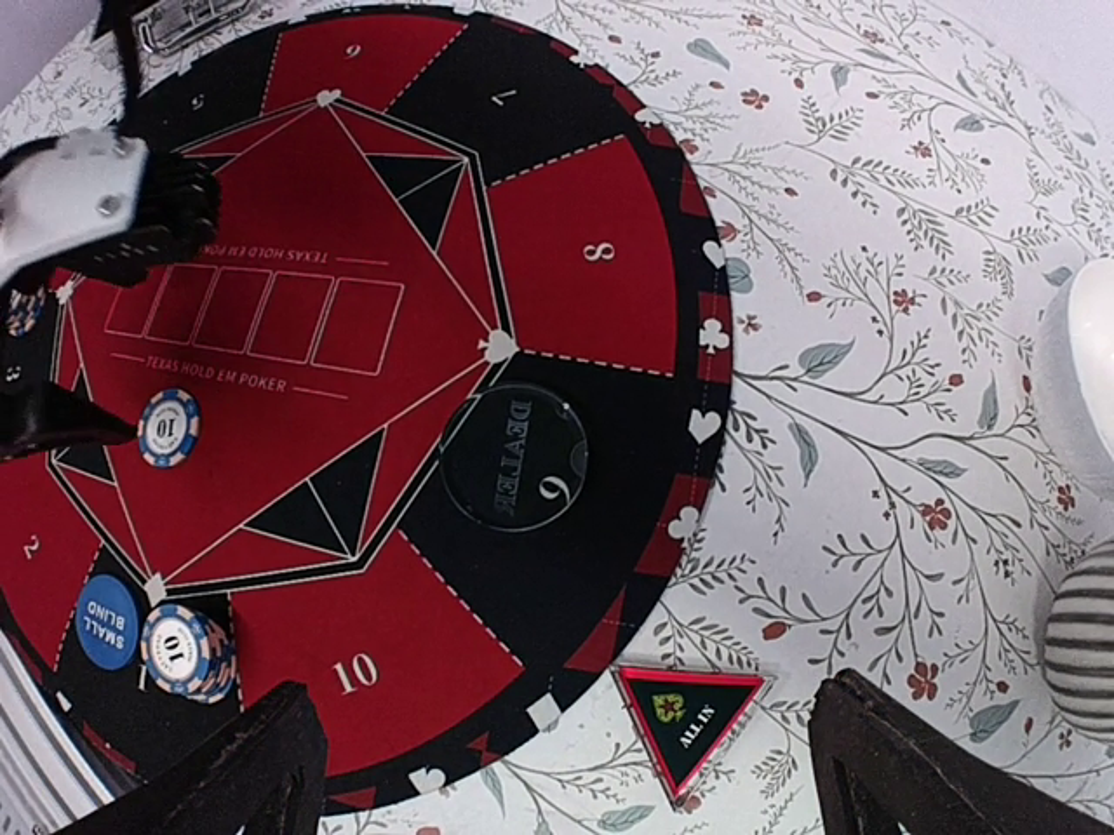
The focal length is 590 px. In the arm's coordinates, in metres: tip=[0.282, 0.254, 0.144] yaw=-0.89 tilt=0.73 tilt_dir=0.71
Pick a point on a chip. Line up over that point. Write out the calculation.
Chip: pixel (171, 416)
Spot straight below the gripper: (575, 644)
Gap right in the image: about -0.197 m
Gap up in the image: about 0.097 m
Image right, in the arm's axes = (cos(yaw), sin(yaw)) = (cos(-0.89), sin(-0.89)) = (0.629, -0.777)
Image up, in the arm's axes = (-sin(yaw), cos(yaw)) = (0.777, 0.629)
Move = gap right * image right + gap up * image up = -0.197 * (0.629, -0.777) + 0.097 * (0.777, 0.629) = (-0.049, 0.214) m
Goal = tip + move = (0.282, 0.254) + (-0.049, 0.214) = (0.233, 0.468) m
Distance to move = sqrt((-0.049)^2 + 0.214^2) = 0.220 m
Lined up before the move (within 0.02 m)? 0.220 >= 0.02, so no
